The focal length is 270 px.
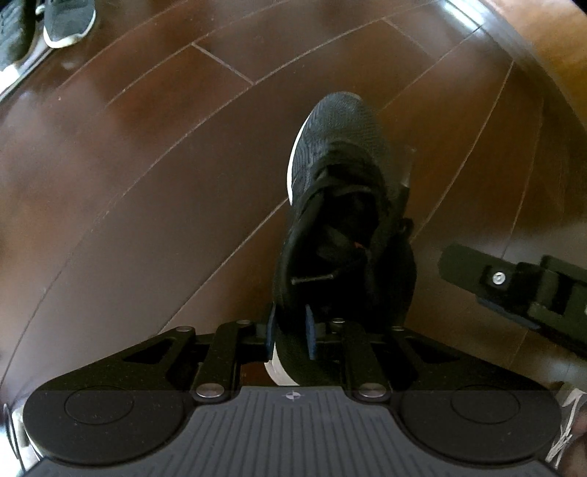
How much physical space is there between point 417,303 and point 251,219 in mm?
183

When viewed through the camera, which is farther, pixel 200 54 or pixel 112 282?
pixel 200 54

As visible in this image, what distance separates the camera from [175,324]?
0.215m

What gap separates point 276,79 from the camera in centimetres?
26.8

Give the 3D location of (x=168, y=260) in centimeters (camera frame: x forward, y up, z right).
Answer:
(22.2, -1.2, -10.9)

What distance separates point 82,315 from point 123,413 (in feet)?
0.723

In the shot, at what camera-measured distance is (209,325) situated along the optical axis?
220 millimetres

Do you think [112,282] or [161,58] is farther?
[161,58]

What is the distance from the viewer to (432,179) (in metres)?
0.283

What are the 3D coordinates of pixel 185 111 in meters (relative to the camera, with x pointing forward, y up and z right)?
(0.245, 0.139, -0.113)

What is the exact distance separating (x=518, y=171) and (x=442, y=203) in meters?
0.219

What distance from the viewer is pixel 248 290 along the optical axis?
230 millimetres

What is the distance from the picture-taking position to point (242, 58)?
0.267 m

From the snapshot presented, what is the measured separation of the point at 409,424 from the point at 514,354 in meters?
0.388

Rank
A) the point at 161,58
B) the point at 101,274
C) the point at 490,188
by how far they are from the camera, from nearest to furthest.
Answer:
the point at 101,274, the point at 161,58, the point at 490,188

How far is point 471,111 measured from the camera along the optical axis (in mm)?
327

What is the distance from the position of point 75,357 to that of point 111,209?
152 millimetres

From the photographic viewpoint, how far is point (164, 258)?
0.726ft

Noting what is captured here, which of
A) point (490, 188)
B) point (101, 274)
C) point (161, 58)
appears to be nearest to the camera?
point (101, 274)

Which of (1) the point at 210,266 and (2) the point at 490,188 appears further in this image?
(2) the point at 490,188

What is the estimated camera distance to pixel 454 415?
4.8 centimetres

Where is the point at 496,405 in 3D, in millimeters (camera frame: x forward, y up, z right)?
(47, -40, 51)

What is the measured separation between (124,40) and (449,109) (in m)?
0.478
